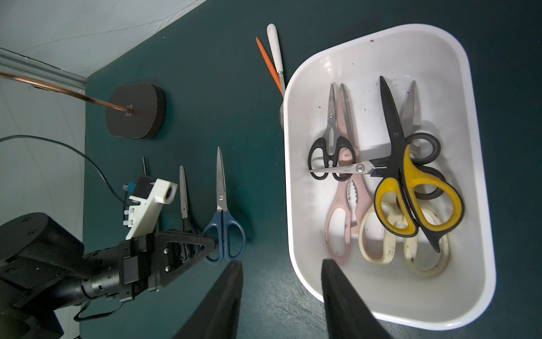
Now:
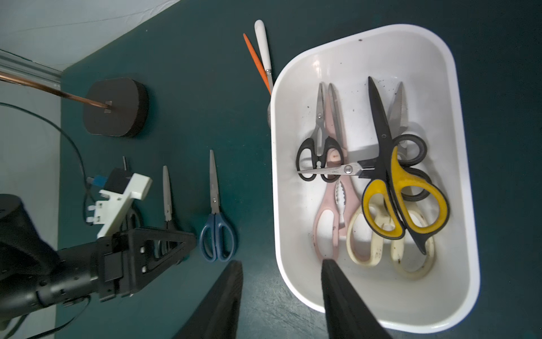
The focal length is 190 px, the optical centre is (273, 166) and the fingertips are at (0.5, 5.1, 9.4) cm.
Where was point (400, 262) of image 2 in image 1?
[413, 261]
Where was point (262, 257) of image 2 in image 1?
[275, 254]
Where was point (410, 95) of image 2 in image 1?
[422, 94]
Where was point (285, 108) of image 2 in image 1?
[297, 108]
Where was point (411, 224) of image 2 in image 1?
[424, 222]
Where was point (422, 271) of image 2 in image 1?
[436, 270]
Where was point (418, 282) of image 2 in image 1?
[432, 281]
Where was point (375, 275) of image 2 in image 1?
[388, 273]
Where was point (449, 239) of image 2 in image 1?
[463, 238]
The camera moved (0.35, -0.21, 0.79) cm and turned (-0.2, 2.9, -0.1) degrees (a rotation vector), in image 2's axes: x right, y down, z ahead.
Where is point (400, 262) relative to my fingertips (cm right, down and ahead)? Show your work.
Same point in image 1: (413, 261)
Lens distortion: small
Without the rotation = (413, 261) rotated by (0.2, -2.9, 0.1) degrees = (398, 257)
Parallax in y = 257 - 262 = -5 px, too small to triangulate
Depth by eye ≈ 20.5 cm
Right of the camera ≈ 13.7 cm
Down from the camera ≈ 9.7 cm
From the fingertips = (right, down, depth) - fingertips = (13.7, 9.7, 20.5) - (0.5, 5.1, 9.4) = (13.2, 4.6, 11.1) cm
Between the fingers? no
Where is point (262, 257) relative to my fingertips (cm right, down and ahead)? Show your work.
Same point in image 1: (275, 254)
Lens distortion: small
Without the rotation = (275, 254) rotated by (0.2, -2.9, 0.1) degrees = (265, 253)
Parallax in y = 253 - 257 = -4 px, too small to triangulate
Depth by eye ≈ 28.1 cm
Right of the camera ≈ -1.6 cm
Down from the camera ≈ 12.6 cm
From the fingertips = (right, down, depth) - fingertips = (-1.6, 12.6, 28.1) - (0.5, 5.1, 9.4) = (-2.1, 7.5, 18.7) cm
Between the fingers? no
